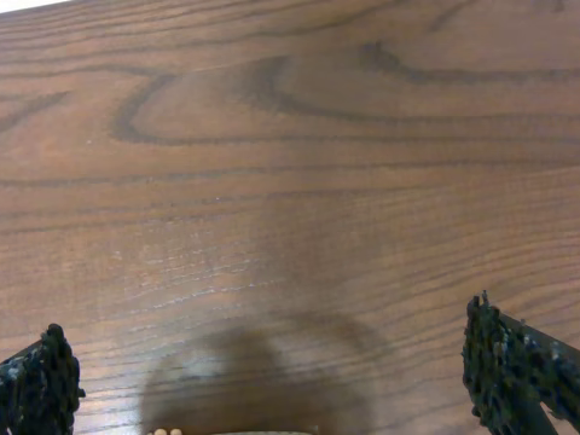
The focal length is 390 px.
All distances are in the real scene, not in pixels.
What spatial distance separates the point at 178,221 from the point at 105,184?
55 mm

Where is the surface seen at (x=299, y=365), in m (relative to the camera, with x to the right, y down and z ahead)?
(0.005, 0.092, 0.244)

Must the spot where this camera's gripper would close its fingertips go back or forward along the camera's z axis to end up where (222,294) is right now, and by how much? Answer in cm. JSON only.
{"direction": "forward", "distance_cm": 15.2}

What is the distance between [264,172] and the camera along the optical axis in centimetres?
25.1

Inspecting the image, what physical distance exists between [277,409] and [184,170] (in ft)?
0.528

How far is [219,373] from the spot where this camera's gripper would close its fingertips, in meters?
0.166

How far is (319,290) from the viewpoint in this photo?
0.247 m

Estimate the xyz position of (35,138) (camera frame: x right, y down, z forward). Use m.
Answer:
(-0.173, -0.054, 0.251)

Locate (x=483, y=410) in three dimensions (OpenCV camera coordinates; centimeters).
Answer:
(4.1, 4.1, 8.6)

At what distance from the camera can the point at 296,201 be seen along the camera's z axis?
0.250 m

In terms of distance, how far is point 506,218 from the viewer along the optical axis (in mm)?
251

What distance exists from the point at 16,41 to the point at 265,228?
0.217m

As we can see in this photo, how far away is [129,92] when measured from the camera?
0.831 feet

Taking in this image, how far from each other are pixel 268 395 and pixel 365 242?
4.43 inches

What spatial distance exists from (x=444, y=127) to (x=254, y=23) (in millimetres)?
140

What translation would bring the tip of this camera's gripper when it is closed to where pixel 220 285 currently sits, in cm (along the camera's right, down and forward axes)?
(-3.6, 0.9, 15.2)

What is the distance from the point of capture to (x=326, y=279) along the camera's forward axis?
0.247 meters

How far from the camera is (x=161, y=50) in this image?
0.255 metres

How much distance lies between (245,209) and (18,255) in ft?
0.511

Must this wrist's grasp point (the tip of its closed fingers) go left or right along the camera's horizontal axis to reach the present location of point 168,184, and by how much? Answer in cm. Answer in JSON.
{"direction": "left", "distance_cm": 7.1}

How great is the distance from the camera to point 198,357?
244 mm

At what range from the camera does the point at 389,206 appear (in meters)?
0.251
